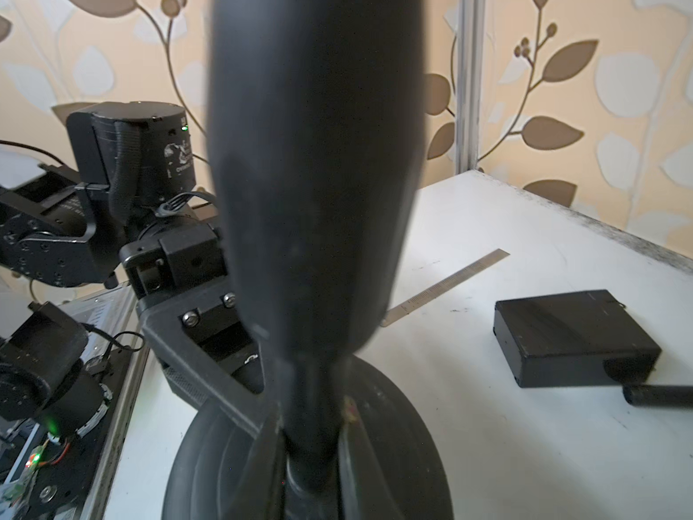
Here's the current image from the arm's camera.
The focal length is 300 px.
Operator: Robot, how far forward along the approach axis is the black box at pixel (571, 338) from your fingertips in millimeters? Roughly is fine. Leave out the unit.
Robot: 146
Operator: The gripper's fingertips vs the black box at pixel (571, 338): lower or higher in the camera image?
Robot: lower
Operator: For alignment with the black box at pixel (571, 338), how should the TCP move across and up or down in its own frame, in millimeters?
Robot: right 239, down 100
